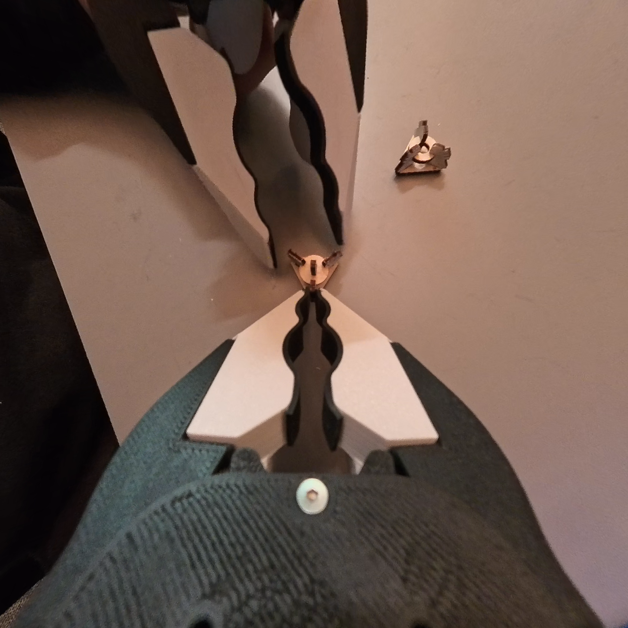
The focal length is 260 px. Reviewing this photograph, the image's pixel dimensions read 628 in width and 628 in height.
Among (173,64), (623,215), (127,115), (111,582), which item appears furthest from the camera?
(127,115)

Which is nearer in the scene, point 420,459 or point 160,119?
point 420,459

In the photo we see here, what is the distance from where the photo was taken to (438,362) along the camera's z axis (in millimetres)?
159

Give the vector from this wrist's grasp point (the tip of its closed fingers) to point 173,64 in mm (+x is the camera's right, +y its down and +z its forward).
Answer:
(-51, -76, -57)

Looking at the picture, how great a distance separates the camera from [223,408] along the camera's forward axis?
2.79 inches

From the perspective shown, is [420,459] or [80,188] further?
[80,188]

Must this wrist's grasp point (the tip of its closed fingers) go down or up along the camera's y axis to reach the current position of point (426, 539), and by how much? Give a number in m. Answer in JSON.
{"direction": "down", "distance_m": 0.053}

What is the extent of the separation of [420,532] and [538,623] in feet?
0.055

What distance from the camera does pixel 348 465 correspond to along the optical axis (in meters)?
0.154

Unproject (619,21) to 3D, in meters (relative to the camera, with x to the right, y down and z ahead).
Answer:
(0.207, -0.199, 0.179)

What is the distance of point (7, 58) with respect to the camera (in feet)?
0.602

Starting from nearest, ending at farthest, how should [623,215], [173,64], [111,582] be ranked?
1. [111,582]
2. [173,64]
3. [623,215]

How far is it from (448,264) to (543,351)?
0.075 meters

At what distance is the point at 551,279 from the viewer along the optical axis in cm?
16.1

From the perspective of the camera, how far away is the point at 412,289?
0.541ft

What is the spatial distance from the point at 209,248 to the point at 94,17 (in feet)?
0.340

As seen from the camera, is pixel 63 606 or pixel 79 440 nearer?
pixel 63 606

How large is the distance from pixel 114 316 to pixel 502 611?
8.27 inches

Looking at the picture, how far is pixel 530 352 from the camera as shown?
15.7cm

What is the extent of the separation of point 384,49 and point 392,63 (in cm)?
1.3

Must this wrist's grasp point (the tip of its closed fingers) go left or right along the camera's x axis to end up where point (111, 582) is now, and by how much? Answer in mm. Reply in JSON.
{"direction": "left", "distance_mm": 31}

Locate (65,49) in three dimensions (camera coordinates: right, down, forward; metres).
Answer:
(-0.176, -0.187, 0.186)

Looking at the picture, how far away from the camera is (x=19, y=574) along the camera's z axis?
273mm

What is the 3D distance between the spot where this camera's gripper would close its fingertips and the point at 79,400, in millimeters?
188

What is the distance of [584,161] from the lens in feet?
0.554

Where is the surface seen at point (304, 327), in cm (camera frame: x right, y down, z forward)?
(-0.6, 0.9, 16.5)

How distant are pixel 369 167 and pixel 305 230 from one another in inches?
2.39
